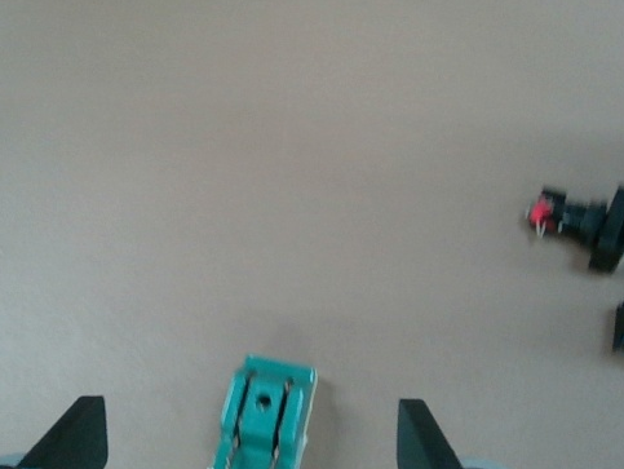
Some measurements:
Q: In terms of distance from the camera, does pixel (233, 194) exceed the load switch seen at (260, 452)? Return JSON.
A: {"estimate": true}
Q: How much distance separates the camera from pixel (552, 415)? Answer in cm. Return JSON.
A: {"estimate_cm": 30.5}
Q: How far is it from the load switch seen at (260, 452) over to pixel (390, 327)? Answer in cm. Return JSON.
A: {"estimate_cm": 11.8}
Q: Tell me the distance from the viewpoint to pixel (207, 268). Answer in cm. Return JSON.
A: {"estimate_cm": 36.2}
